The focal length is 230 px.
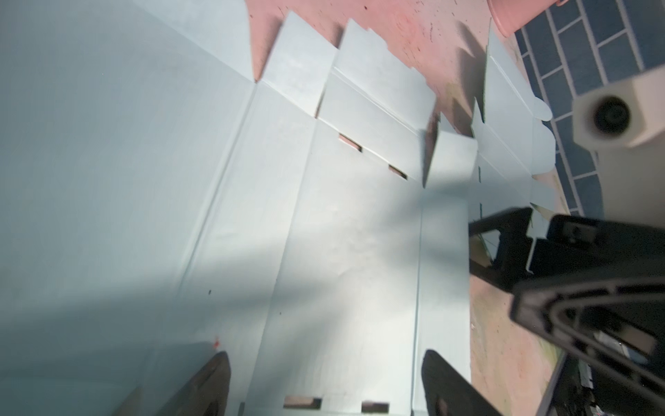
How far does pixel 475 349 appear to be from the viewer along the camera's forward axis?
20.4cm

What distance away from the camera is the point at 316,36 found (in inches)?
6.55

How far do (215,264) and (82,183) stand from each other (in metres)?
0.055

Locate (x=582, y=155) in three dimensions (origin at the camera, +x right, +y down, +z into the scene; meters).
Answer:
(0.550, -0.143, 0.497)

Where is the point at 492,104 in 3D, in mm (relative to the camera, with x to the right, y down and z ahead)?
(224, -152, 308)

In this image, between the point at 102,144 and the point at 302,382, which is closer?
the point at 102,144

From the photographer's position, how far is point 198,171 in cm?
10.9

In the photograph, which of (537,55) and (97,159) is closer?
(97,159)

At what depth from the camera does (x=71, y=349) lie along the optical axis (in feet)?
0.255

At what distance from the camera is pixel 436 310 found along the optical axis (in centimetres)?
17.8

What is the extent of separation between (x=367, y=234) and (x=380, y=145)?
71 mm

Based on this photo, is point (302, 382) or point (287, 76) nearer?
point (302, 382)

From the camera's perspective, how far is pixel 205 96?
0.382ft

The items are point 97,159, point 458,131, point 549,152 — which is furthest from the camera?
point 549,152

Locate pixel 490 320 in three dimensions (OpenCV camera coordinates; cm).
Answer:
(16.3, 8.5, 22.8)

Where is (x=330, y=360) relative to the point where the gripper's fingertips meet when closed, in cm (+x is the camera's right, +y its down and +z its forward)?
(0.5, 1.7, 3.3)

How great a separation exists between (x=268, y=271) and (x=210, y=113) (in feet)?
0.261

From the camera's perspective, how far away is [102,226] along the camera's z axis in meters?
0.088

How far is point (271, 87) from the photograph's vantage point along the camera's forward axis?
13.8cm

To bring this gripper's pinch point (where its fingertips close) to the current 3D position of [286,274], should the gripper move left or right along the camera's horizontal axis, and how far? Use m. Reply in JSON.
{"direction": "left", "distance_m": 0.019}

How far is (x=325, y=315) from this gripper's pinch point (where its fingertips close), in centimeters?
3.7

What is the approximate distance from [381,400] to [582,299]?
0.109 m

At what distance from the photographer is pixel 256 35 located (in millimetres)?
139

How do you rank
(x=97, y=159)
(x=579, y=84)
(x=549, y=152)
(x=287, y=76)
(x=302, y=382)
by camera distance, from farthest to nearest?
(x=579, y=84)
(x=549, y=152)
(x=287, y=76)
(x=302, y=382)
(x=97, y=159)

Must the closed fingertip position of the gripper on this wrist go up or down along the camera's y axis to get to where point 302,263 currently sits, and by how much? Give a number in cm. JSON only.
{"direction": "up", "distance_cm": 3.2}

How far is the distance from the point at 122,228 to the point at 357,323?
0.124 metres
